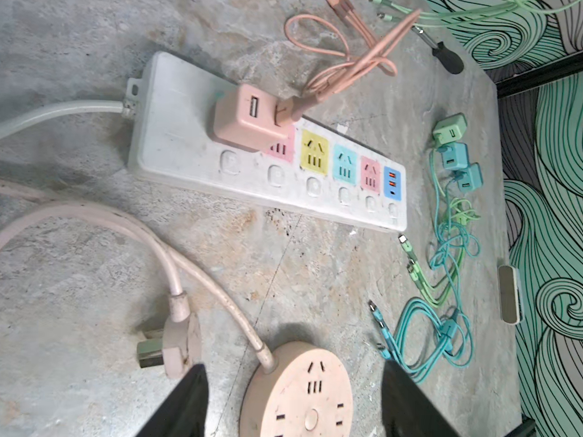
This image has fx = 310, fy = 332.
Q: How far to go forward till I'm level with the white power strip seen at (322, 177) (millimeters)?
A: 203mm.
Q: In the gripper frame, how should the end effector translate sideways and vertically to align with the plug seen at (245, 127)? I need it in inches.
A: Move the gripper 1.1in left and 1.6in up.
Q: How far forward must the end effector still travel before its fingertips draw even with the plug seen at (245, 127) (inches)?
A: Roughly 5.0in ahead of the tips.
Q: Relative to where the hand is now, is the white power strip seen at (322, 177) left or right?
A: Looks like right.
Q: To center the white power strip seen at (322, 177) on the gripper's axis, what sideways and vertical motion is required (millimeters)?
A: The gripper should go 28mm right and 23mm down.
